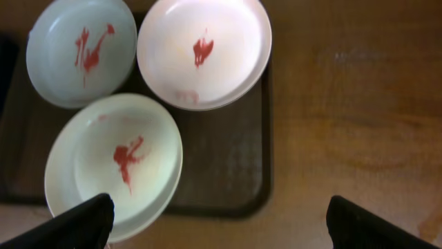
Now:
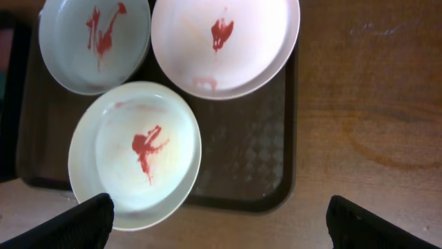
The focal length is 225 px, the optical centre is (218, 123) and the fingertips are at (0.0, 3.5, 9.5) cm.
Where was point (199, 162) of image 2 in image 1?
[180, 170]
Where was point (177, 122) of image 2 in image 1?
[160, 132]
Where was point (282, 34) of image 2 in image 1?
[256, 50]
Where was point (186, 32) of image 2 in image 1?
[170, 50]
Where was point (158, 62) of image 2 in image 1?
[143, 76]
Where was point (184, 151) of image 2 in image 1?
[166, 160]
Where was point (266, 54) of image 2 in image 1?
[243, 68]
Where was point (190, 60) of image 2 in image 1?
[173, 75]
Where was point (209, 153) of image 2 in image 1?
[191, 162]
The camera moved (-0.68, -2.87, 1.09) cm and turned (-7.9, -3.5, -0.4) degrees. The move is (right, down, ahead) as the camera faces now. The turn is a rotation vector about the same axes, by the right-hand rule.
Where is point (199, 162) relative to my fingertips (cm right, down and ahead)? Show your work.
Same point in image 1: (180, 170)
Lens distortion: small
Corrected for the turn = (180, 170) rotated by (7.9, 3.5, 0.4) degrees = (194, 138)
Parallax in y = 138 - 162 = -24 px
Pixels from centre = 138 - 123 = 15 px
Depth = (focal length * move down - pixels from centre * move ahead) / parallax = (225 * (-2.87) - 15 * 1.09) / (-24) = (-645.75 - 16.35) / (-24) = -662.1 / (-24) = 27.6 cm
Right of the camera = (x - centre x) * depth / focal length = (199 - 218) * 27.6 / 225 = -2.3 cm
Down from the camera = (y - centre y) * depth / focal length = (162 - 123) * 27.6 / 225 = 4.8 cm
From the fingertips = (right, down, depth) - fingertips = (-2.3, 4.8, 27.6) - (0.0, 3.5, 9.5) = (-2.3, 1.3, 18.1) cm
Would the fingertips close on that exact spot? no
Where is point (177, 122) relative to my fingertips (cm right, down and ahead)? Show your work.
Same point in image 1: (160, 132)
Lens distortion: small
Corrected for the turn = (160, 132) rotated by (7.9, 3.5, 0.4) degrees = (174, 101)
Parallax in y = 101 - 122 = -21 px
Pixels from centre = 101 - 123 = -22 px
Depth = (focal length * move down - pixels from centre * move ahead) / parallax = (225 * (-2.87) - (-22) * 1.09) / (-21) = (-645.75 - (-23.98)) / (-21) = -621.77 / (-21) = 29.6 cm
Right of the camera = (x - centre x) * depth / focal length = (177 - 218) * 29.6 / 225 = -5.4 cm
Down from the camera = (y - centre y) * depth / focal length = (122 - 123) * 29.6 / 225 = -0.1 cm
From the fingertips = (right, down, depth) - fingertips = (-5.4, -0.1, 29.6) - (0.0, 3.5, 9.5) = (-5.4, -3.6, 20.1) cm
Would the fingertips close on that exact spot? no
